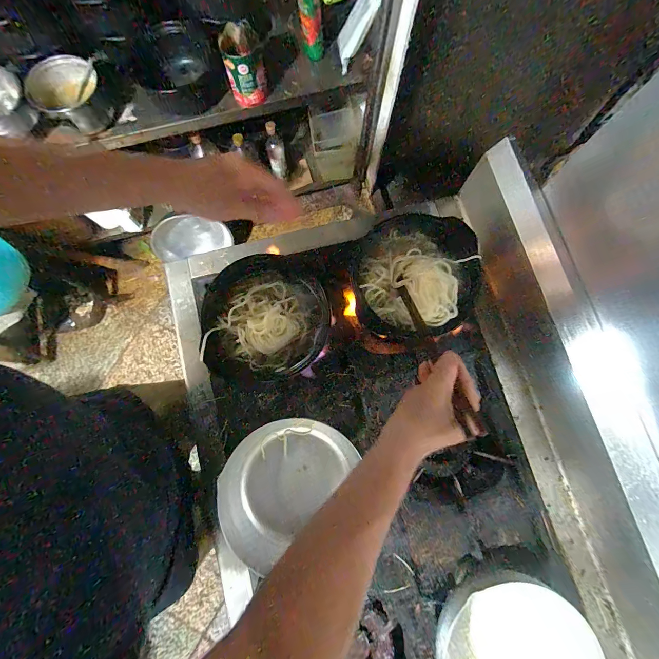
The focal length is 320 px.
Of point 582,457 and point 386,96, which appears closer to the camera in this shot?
point 582,457

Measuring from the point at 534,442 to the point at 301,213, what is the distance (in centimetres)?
121.9

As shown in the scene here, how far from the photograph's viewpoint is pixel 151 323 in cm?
143.0

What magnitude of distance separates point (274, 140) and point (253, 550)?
122.9cm

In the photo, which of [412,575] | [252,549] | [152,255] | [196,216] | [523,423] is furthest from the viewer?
[152,255]

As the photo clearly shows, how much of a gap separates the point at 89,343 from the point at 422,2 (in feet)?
5.398

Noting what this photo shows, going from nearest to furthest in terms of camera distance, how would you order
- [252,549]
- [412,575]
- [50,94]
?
[252,549], [412,575], [50,94]

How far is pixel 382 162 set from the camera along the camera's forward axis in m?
1.234

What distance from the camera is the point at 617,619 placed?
0.550m

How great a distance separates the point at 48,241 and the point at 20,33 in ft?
2.483

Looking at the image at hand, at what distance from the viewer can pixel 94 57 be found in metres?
0.822

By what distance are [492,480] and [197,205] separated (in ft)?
4.220

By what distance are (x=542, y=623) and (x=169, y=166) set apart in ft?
4.957

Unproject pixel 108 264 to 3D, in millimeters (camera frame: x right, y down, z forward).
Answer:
(-953, -282, 1393)

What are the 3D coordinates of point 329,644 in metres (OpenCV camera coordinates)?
(0.000, 0.268, 0.275)

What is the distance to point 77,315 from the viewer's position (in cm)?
143.3

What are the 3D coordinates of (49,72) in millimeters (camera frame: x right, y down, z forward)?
(-724, -665, 837)

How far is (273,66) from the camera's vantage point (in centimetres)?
94.9

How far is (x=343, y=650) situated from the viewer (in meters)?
0.272

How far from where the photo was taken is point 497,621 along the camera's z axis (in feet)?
1.963

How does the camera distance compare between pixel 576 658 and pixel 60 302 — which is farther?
pixel 60 302

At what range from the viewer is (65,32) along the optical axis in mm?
769

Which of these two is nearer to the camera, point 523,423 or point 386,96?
point 523,423
